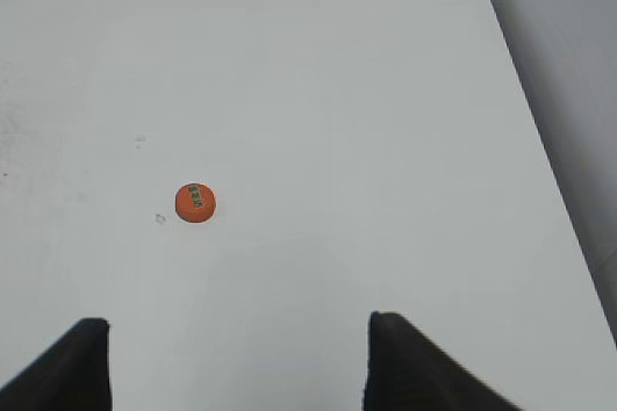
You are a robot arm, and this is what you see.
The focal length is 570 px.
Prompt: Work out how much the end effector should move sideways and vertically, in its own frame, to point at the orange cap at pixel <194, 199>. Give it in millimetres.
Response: 29 mm left; 70 mm down

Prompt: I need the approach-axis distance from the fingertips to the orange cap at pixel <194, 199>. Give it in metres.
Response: 0.290 m

